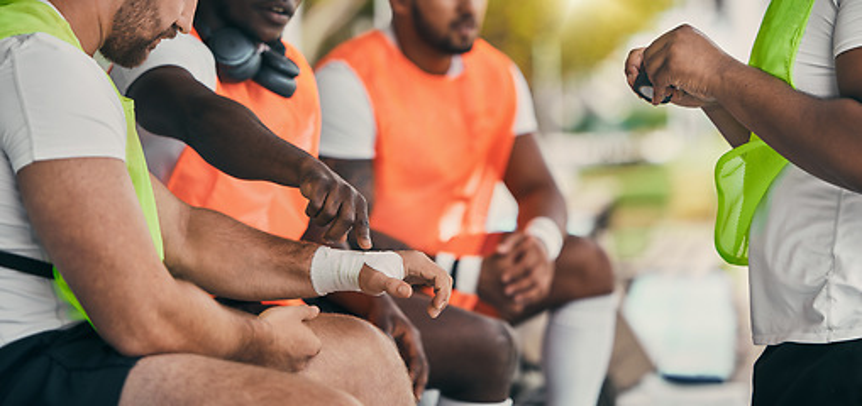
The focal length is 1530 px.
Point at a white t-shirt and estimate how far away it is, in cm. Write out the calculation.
Pixel: (359, 110)
Edge pixels: (324, 112), (532, 100)
Apparent size = √((532 − 324)² + (112 − 100)²) = 208 px
Real size ≈ 47.9 cm
Depth = focal length × real size / apparent size = 1530 × 47.9 / 208 = 352.3 cm
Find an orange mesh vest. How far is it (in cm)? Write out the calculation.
Pixel: (434, 141)
Edge pixels: (381, 32), (453, 252)
Apparent size = √((453 − 381)² + (252 − 32)²) = 231 px
Real size ≈ 55.3 cm
Depth = focal length × real size / apparent size = 1530 × 55.3 / 231 = 366.3 cm
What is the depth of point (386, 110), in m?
3.587
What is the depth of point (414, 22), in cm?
369.6
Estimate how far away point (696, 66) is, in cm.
246.8
